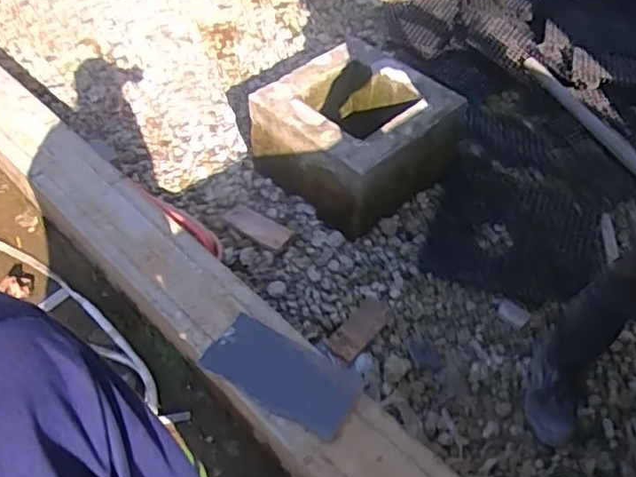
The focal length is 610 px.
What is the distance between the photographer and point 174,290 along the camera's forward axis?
154.6cm

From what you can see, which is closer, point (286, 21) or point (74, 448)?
point (74, 448)

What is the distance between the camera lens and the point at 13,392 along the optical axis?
22.4cm

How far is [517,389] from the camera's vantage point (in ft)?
5.257

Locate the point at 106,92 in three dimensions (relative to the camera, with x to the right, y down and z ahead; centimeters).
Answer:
(-85.4, -58.5, 247.9)

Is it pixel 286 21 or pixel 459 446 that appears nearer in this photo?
pixel 459 446

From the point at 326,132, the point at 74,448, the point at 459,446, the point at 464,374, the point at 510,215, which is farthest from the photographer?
the point at 510,215

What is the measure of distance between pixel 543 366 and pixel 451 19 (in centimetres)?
174.3

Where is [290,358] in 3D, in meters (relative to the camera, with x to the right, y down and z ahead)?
(-0.064, 0.277, 1.407)

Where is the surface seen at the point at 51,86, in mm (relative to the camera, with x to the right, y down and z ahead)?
(-1078, -611, 2479)

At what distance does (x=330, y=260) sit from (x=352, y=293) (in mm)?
142

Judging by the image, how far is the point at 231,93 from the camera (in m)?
2.428

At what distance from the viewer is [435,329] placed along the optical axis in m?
1.762

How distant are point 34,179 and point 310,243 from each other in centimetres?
85.4

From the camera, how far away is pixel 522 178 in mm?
2151

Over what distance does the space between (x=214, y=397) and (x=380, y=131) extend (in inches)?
35.88

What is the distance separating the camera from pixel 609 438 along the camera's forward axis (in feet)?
4.970

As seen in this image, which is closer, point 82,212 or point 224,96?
point 82,212

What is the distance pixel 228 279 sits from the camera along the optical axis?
1570 mm

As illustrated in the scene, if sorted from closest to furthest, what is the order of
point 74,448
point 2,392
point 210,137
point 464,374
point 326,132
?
point 2,392
point 74,448
point 464,374
point 326,132
point 210,137

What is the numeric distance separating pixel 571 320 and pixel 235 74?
5.675 feet

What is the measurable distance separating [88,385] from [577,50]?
2502mm

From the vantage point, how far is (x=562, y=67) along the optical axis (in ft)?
7.882
